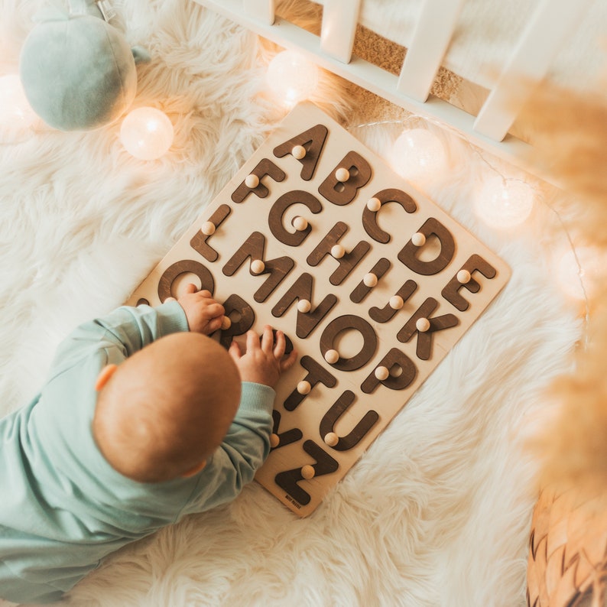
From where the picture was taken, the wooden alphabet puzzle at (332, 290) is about 93.1 cm away.
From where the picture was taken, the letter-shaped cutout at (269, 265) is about 93.4 cm away.
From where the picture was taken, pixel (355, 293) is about 92.7 cm away.
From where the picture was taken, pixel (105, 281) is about 93.0 cm away.
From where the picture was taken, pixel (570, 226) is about 92.0 cm away.
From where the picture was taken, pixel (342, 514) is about 91.0 cm away.
